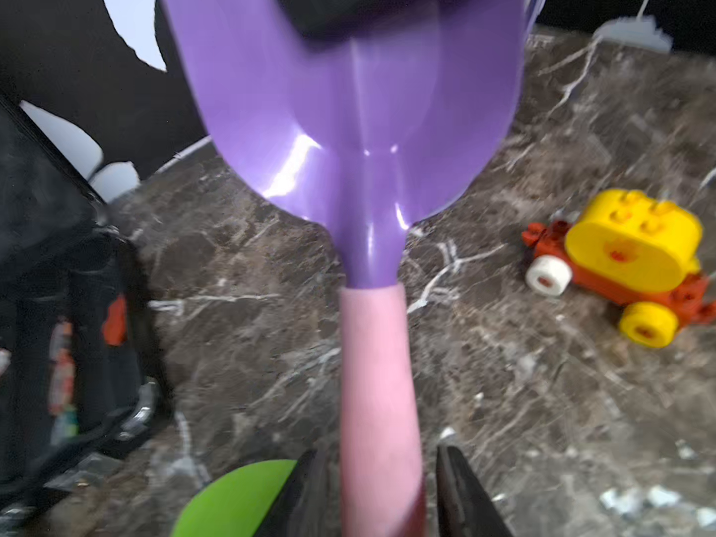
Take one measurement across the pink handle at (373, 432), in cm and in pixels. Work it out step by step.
Physical size: about 1.8 cm
Edge pixels: (341, 434), (418, 430)
Size in pixels = sqrt((418 - 341)^2 + (434 - 430)^2) = 77 px
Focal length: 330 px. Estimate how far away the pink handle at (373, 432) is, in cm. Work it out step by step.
Distance from the camera = focal length * physical size / size in pixels = 330 * 1.8 / 77 = 7.7 cm
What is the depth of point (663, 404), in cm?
19.9
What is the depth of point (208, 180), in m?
0.403
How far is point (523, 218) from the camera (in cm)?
29.5
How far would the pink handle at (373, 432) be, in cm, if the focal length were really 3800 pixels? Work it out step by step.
Distance from the camera = focal length * physical size / size in pixels = 3800 * 1.8 / 77 = 88.8 cm
